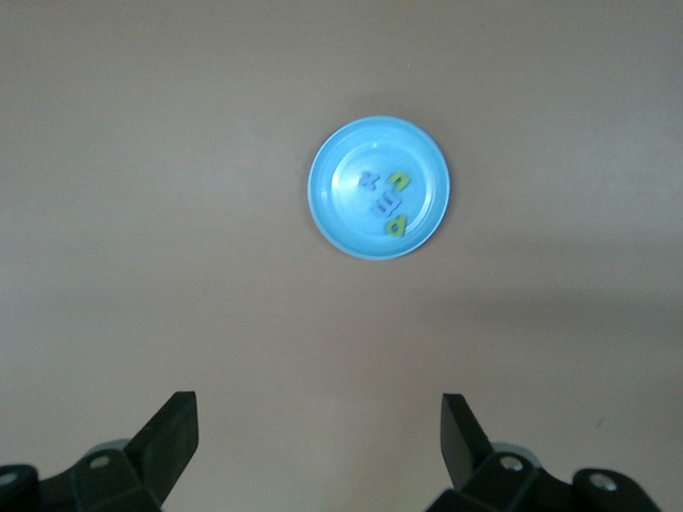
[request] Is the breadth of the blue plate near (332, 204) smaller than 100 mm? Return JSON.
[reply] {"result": false}
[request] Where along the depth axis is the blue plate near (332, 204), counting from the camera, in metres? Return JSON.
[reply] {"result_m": 0.610}
